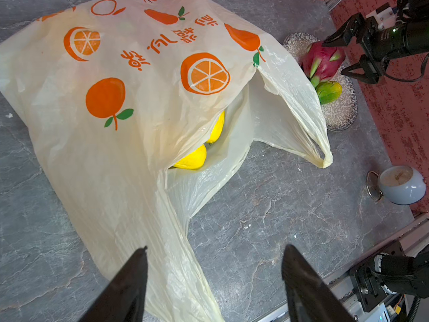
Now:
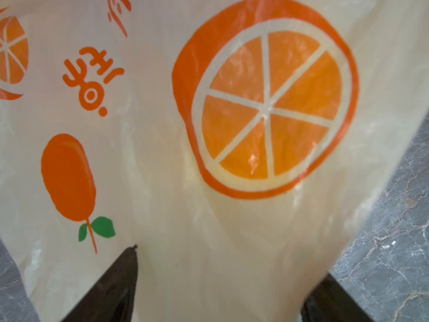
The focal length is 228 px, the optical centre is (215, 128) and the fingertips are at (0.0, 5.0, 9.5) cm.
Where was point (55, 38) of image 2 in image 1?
[118, 44]
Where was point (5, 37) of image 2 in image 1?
[88, 36]
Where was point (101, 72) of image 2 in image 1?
[139, 60]
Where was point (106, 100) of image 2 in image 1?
[141, 67]
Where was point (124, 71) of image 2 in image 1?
[149, 63]
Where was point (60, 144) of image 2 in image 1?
[111, 83]
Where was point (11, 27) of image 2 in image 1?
[93, 33]
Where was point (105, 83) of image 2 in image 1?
[141, 63]
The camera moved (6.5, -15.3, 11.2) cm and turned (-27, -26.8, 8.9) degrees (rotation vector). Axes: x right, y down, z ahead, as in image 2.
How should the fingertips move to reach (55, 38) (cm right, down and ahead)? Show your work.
In image 1: (118, 44)
Lens distortion: small
Without the rotation = (118, 44) rotated by (27, 26.8, -8.9) degrees = (196, -84)
Disparity in x = 196 - 55 = 141 px
Pixels from centre = 196 - 215 = -19 px
Depth = (focal length * move right - pixels from centre * move ahead) / disparity = (228 * 6.5 - (-19) * 11.2) / 141 = (1482 - (-212.8)) / 141 = 1694.8 / 141 = 12.0 cm
Right of the camera: about -8.4 cm
Down from the camera: about -4.4 cm
From the fingertips = (right, down, depth) - fingertips = (-8.4, -4.4, 12.0) - (0.0, 5.0, 9.5) = (-8.4, -9.4, 2.5) cm
If I closed now, would that point be between the fingertips? no
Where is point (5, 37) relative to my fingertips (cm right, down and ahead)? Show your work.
In image 1: (88, 36)
Lens distortion: small
Without the rotation = (88, 36) rotated by (27, 26.8, -8.9) degrees = (165, -79)
Disparity in x = 165 - 5 = 160 px
Pixels from centre = 165 - 215 = -50 px
Depth = (focal length * move right - pixels from centre * move ahead) / disparity = (228 * 6.5 - (-50) * 11.2) / 160 = (1482 - (-560)) / 160 = 2042 / 160 = 12.8 cm
Right of the camera: about -11.8 cm
Down from the camera: about -4.8 cm
From the fingertips = (right, down, depth) - fingertips = (-11.8, -4.8, 12.8) - (0.0, 5.0, 9.5) = (-11.8, -9.8, 3.3) cm
If I closed now, would that point be between the fingertips? no
